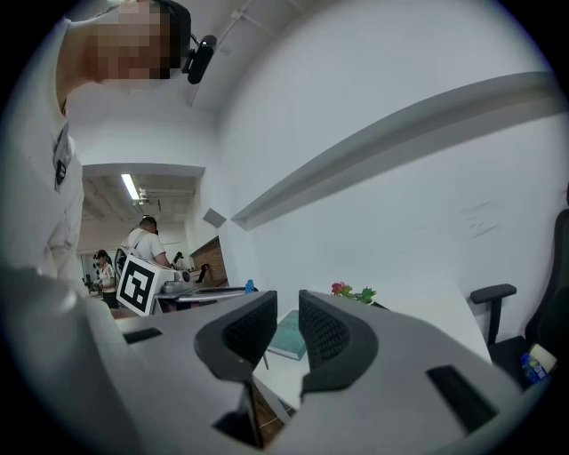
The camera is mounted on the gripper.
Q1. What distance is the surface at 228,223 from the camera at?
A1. It's 1.199 m away.

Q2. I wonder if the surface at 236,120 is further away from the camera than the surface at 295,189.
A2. yes

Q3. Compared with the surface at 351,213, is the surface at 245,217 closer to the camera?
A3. no

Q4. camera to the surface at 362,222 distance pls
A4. The surface at 362,222 sits about 0.587 m away.

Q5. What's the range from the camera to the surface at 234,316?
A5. About 0.067 m.

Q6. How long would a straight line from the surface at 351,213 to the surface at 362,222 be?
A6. About 0.067 m apart.

